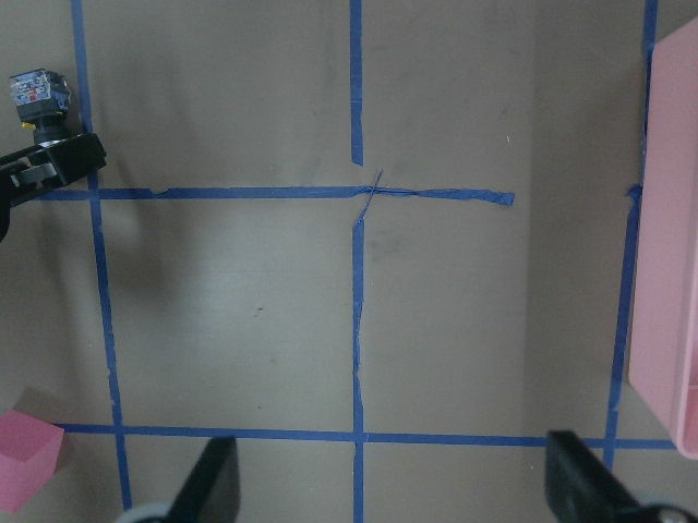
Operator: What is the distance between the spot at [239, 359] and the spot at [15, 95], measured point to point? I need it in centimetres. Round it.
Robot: 30
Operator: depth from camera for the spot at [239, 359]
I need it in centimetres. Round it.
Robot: 48
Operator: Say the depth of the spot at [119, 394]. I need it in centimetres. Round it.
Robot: 50
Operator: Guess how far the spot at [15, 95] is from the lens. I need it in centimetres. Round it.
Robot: 42
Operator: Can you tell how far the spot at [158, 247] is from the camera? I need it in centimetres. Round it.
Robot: 47
